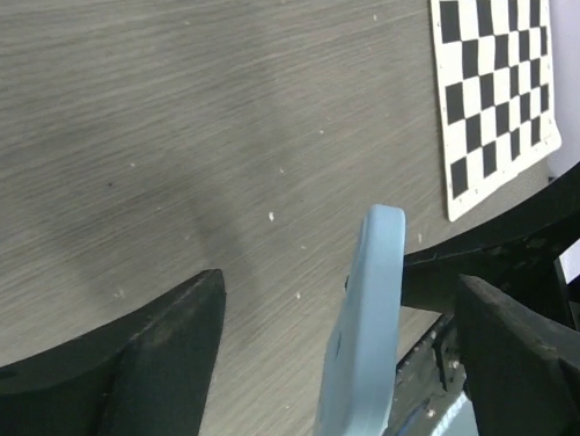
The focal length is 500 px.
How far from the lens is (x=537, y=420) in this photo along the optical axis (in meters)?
0.08

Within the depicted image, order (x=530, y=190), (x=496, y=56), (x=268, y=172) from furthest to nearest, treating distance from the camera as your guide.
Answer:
(x=530, y=190)
(x=496, y=56)
(x=268, y=172)

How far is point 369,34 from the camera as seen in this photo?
14.40 inches

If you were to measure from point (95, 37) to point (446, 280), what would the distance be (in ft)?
0.62

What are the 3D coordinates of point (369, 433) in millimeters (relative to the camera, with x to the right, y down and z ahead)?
(23, 62, 142)

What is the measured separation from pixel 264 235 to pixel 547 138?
0.53 metres

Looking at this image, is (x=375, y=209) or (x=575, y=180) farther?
(x=575, y=180)

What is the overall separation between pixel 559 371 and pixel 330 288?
0.973 feet

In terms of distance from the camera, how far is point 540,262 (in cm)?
20.0

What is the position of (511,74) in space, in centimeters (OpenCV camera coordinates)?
(25.6, -16.6, 55.2)

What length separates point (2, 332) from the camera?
0.720ft

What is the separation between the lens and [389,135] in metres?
0.40

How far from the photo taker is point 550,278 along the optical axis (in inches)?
8.02

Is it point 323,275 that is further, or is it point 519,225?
point 323,275

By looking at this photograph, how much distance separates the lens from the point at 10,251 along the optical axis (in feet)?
0.72

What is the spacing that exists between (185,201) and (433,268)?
13.6cm

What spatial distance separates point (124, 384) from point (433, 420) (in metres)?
0.49

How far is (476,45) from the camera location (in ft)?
1.58

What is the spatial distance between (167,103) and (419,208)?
26.1 cm

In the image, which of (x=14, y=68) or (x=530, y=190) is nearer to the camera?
(x=14, y=68)

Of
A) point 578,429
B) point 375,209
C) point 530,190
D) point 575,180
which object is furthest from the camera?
point 530,190

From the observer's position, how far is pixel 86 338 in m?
0.10

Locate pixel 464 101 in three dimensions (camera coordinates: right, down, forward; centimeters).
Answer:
(17.5, -11.6, 48.0)
